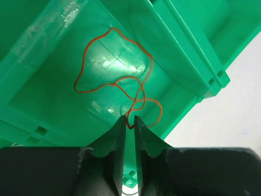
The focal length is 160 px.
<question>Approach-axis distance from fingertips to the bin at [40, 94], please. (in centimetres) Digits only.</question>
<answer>0.7</answer>
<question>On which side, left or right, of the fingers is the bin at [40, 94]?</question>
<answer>left</answer>
